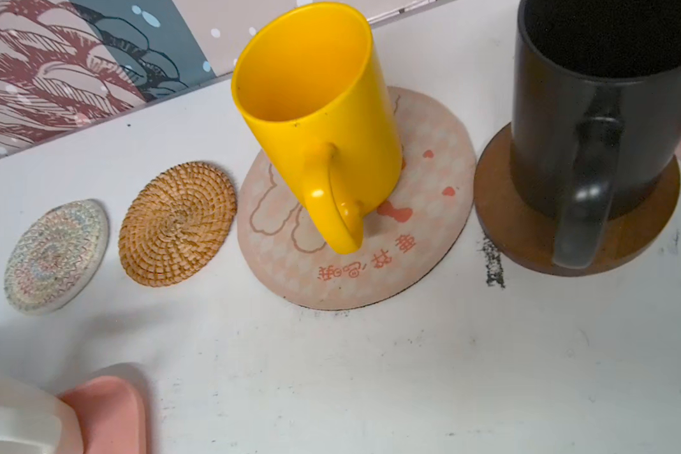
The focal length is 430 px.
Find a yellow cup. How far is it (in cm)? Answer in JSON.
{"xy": [310, 94], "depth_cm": 27.4}
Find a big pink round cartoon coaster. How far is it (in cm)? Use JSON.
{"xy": [412, 230], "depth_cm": 28.1}
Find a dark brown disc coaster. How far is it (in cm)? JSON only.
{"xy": [518, 227], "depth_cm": 25.3}
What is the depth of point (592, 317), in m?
0.23
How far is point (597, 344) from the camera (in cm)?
22.5
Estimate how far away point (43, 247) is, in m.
0.38
